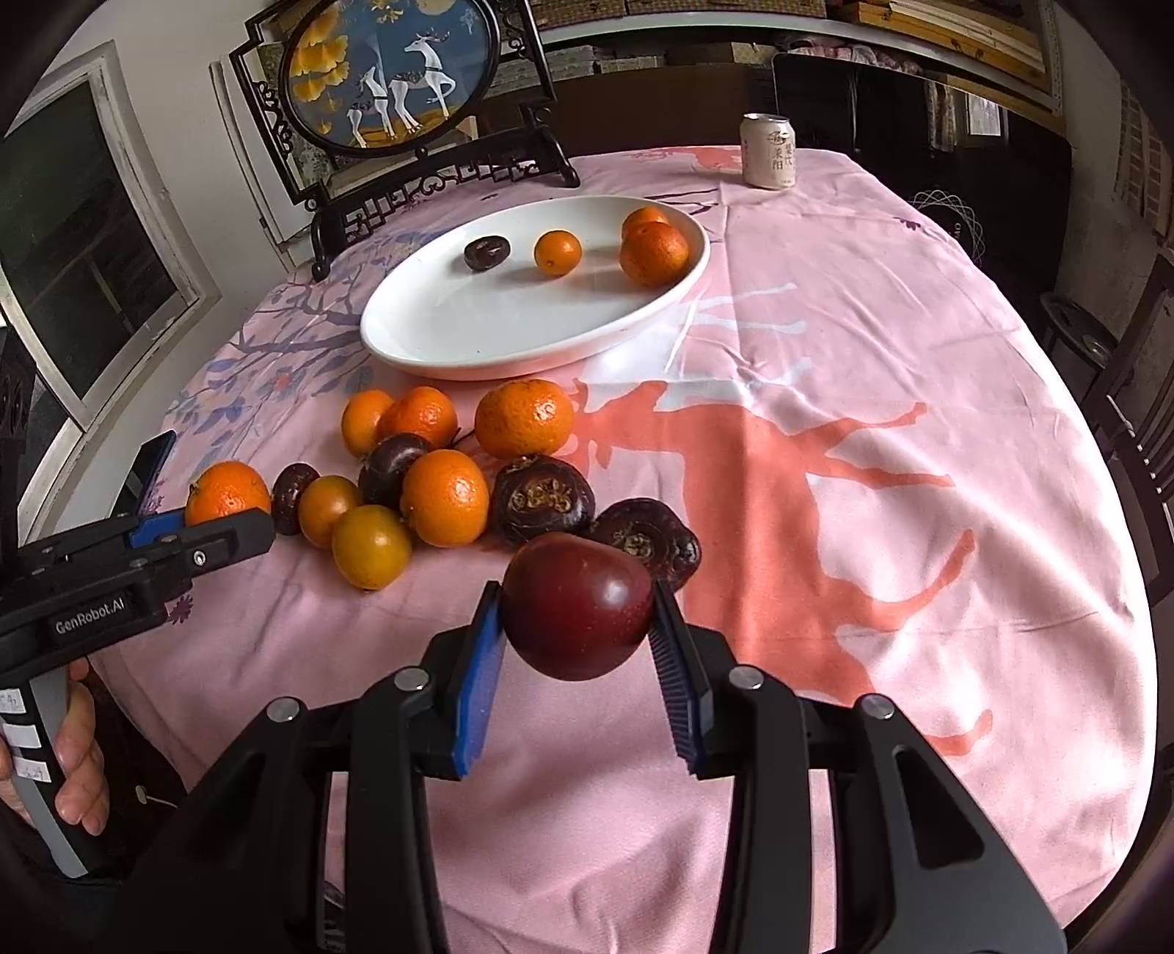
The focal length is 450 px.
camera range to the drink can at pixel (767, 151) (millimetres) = 369
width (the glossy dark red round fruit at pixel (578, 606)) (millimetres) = 37
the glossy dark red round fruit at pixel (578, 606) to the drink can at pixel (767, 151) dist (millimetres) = 516
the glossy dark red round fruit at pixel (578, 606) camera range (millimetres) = 99
